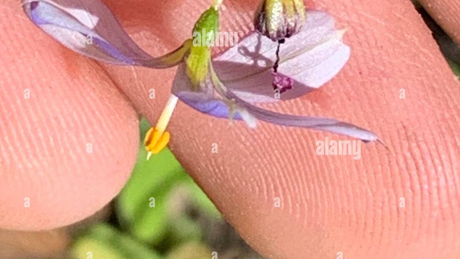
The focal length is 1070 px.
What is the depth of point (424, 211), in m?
0.079
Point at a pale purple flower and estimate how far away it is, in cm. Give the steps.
Position in the image: (228, 70)
Opposite edges: (25, 12), (375, 137)
Size in pixels = sqrt((375 - 25)^2 + (137 - 12)^2) = 372 px
Real size: about 2.3 cm
Depth = focal length * real size / size in pixels = 1070 * 2.3 / 372 = 6.6 cm
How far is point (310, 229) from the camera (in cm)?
8.5
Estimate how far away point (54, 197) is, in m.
0.087
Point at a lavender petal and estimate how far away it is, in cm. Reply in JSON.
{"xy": [89, 26], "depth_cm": 6.6}
